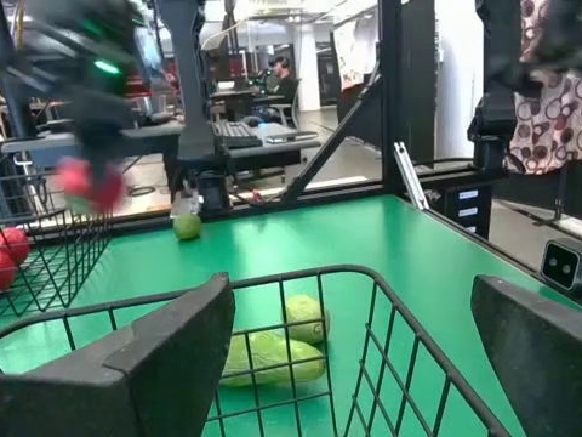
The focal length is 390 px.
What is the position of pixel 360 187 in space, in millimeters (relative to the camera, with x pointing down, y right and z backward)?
(-66, 151, -838)

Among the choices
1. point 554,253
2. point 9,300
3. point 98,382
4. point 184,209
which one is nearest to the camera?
point 98,382

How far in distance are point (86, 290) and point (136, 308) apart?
151mm

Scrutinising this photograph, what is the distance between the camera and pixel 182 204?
78.2cm

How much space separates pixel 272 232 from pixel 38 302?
1.137ft

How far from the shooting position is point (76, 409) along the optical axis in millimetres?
50

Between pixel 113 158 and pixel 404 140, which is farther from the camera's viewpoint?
pixel 404 140

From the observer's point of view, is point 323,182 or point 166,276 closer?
point 166,276

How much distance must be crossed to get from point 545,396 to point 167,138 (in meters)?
1.125

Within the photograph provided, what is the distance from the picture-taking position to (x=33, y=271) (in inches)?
24.79

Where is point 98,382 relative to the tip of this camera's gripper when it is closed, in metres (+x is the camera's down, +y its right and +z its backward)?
(0.002, -0.045, 0.053)

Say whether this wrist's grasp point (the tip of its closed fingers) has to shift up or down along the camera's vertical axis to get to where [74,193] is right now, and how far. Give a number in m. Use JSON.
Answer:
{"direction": "up", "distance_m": 0.046}

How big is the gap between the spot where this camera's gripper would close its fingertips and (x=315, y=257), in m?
0.470

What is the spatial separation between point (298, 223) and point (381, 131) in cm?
26.7

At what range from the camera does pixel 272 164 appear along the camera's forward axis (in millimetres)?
1228

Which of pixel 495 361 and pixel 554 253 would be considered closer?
pixel 495 361

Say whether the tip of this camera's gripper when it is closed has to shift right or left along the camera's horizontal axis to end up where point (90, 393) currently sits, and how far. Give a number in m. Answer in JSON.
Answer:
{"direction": "left", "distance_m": 0.044}

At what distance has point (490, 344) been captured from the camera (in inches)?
3.64

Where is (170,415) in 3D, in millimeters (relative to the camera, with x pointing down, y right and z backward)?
(36, -22, -73)

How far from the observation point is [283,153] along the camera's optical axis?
4.015 feet

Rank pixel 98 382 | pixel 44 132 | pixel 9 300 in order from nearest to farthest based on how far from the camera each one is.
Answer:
pixel 98 382, pixel 9 300, pixel 44 132

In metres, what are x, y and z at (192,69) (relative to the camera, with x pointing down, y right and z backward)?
(-0.249, -0.164, -0.672)

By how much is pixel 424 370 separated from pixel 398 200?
49.7 centimetres

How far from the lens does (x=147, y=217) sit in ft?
2.650

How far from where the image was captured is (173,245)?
2.248 ft

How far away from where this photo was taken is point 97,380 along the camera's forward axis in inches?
2.20

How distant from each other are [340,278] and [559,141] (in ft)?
7.811
